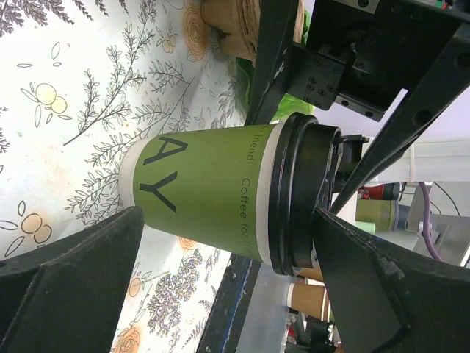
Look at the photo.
How far away from the viewer does the cup seen at (x=237, y=190) sit? Round it.
14cm
